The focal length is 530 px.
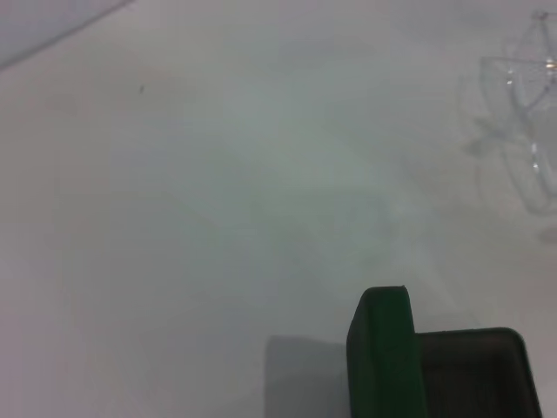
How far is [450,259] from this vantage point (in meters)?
0.321

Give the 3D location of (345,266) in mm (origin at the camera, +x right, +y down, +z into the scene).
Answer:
(44, 33, 316)

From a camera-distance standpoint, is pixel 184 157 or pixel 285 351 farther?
pixel 184 157

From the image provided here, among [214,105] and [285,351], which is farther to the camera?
[214,105]

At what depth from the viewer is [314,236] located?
326 millimetres

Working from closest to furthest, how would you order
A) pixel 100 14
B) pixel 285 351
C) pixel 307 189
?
pixel 285 351 < pixel 307 189 < pixel 100 14

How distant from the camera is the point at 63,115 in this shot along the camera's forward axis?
0.364 meters

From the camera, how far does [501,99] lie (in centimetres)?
38.8

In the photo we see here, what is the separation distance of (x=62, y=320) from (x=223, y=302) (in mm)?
90

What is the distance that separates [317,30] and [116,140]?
17.5cm

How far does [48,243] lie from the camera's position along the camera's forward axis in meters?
0.320

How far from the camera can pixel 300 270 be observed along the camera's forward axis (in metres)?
0.314

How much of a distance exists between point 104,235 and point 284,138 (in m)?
0.134

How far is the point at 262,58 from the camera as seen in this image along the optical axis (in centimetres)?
39.0

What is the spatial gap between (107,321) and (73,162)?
0.111m

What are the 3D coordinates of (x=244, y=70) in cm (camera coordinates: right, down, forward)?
(-2.0, -10.3, 38.7)

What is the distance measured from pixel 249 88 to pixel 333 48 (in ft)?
0.240

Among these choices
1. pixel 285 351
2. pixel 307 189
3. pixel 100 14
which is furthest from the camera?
pixel 100 14

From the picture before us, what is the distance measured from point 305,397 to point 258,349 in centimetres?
3.5

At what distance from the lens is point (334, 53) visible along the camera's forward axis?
15.65 inches

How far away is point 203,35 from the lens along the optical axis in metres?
0.403

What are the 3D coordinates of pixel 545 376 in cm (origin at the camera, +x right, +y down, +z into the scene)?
(14.5, 8.8, 28.5)
